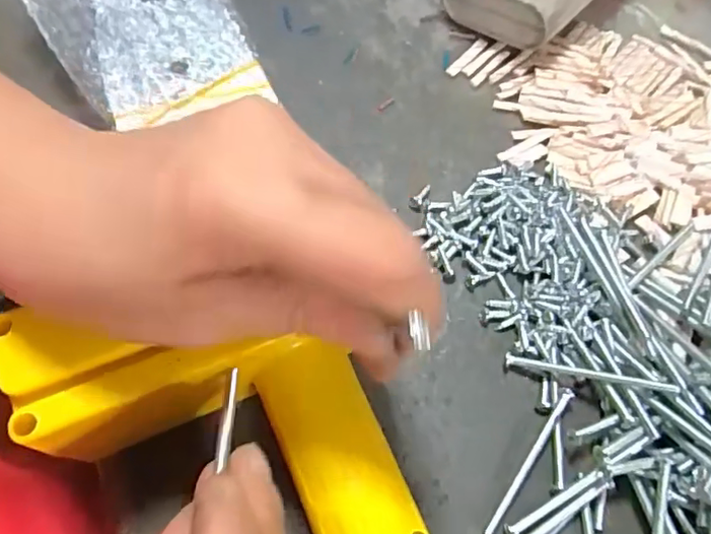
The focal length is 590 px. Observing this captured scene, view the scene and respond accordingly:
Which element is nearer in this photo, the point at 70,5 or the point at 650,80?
the point at 70,5

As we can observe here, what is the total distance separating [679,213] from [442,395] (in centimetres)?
13.6

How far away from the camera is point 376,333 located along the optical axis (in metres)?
0.15

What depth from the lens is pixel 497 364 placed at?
0.24 m

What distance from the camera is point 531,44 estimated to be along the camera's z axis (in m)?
0.29

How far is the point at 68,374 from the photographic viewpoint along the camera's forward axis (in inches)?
6.97

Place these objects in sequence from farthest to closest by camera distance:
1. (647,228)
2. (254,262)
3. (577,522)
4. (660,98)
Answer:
(660,98), (647,228), (577,522), (254,262)

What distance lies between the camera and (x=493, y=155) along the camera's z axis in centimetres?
27.8

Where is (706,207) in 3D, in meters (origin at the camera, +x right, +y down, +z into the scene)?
(0.156, -0.026, 0.260)

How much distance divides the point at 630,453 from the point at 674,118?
16.7 centimetres

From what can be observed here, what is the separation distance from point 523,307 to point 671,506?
0.09 metres

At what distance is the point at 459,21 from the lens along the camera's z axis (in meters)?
0.31

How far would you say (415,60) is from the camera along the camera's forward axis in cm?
30.5

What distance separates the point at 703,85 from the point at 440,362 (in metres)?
0.20

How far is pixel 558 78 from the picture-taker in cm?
29.2

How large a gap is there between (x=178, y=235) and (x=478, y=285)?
5.87 inches

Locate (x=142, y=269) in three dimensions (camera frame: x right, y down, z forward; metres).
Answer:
(-0.051, 0.001, 0.142)

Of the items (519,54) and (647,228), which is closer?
(647,228)

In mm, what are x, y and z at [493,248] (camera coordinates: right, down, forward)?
(60, -8, 255)

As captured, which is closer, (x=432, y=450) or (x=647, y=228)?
(x=432, y=450)

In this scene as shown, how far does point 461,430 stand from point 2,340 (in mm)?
159

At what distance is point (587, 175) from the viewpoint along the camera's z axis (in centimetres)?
27.0

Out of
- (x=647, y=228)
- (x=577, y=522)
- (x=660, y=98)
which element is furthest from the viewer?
(x=660, y=98)
